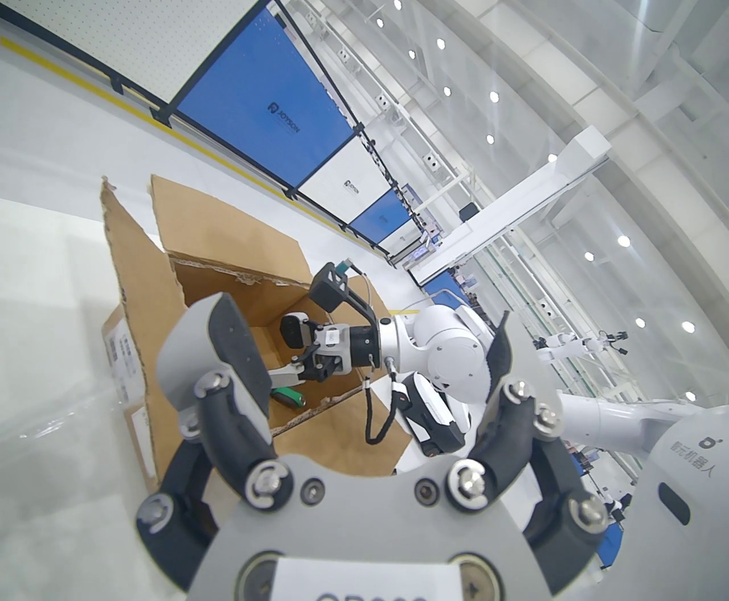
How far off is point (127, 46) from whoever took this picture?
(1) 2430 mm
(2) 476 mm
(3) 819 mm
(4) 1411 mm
(4) 1411 mm
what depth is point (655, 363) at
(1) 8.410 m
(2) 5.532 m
(2) 5.532 m
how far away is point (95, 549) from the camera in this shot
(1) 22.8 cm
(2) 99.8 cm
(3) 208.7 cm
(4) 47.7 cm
(1) 22.8 cm
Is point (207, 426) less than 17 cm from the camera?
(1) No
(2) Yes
(2) Yes
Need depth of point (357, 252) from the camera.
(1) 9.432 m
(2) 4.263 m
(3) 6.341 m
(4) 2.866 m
(2) 4.263 m
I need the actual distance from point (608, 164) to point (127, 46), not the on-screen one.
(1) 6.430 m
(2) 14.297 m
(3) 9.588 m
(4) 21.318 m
(1) 6.430 m
